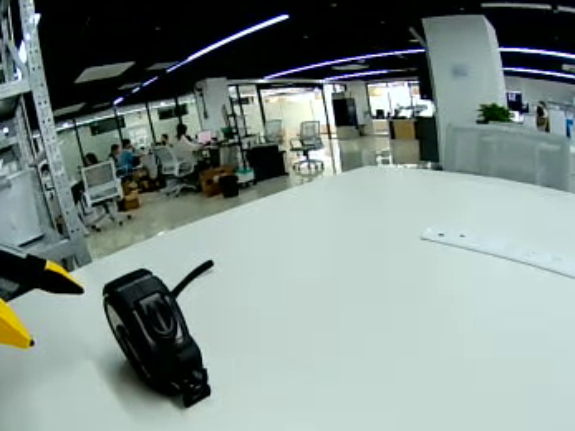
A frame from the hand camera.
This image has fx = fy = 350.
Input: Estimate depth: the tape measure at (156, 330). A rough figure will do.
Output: 0.2 metres
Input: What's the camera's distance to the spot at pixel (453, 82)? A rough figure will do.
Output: 4.4 metres
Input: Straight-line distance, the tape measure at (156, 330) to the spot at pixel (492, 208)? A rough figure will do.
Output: 0.7 metres
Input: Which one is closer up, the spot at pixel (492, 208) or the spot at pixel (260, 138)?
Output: the spot at pixel (492, 208)
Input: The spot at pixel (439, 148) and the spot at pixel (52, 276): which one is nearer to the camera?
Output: the spot at pixel (52, 276)
